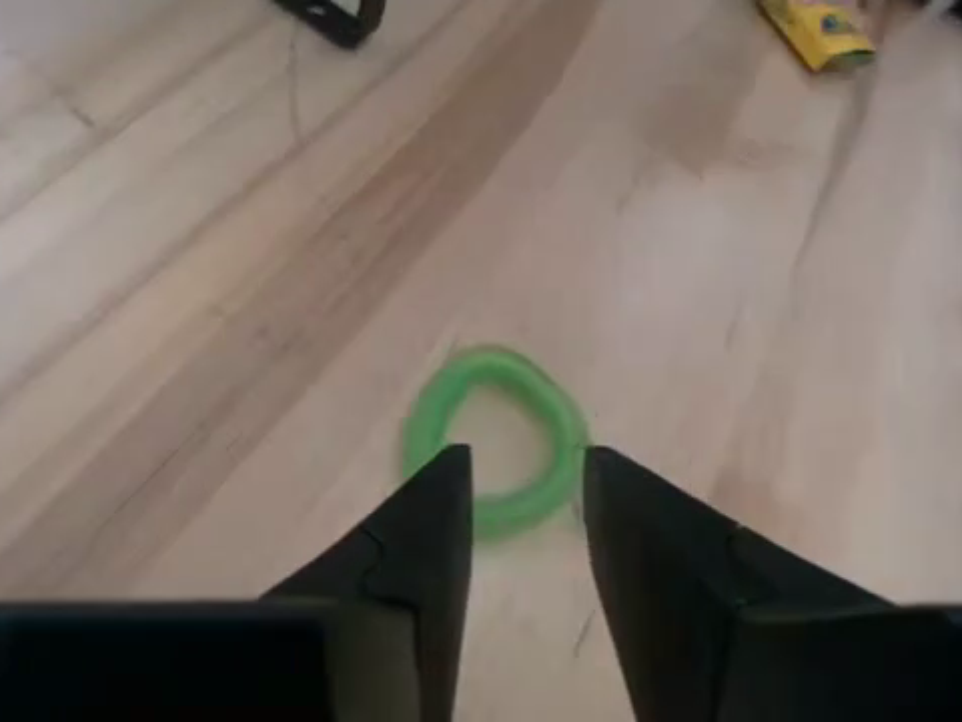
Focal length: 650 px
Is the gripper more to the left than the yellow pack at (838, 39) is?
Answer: Yep.
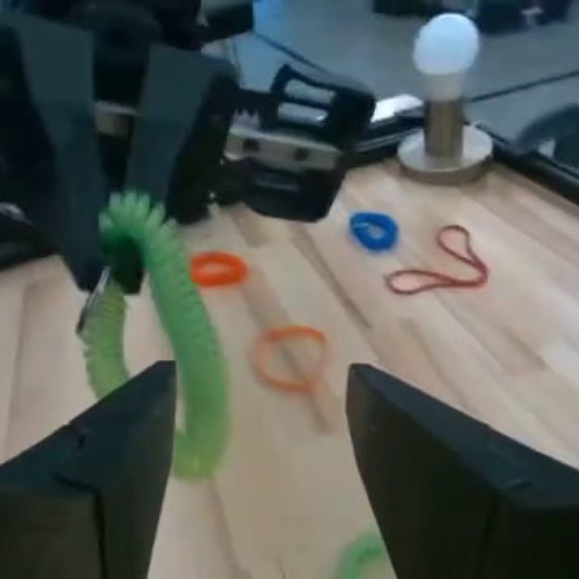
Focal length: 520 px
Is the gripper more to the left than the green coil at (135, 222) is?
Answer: Nope.
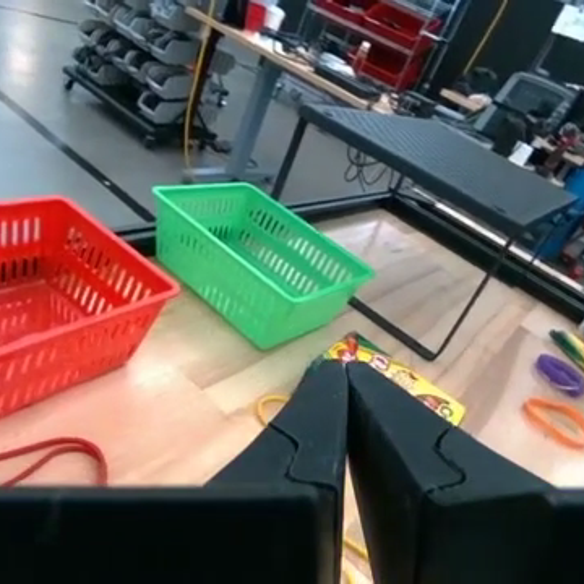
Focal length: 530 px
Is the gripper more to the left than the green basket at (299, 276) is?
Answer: Nope.
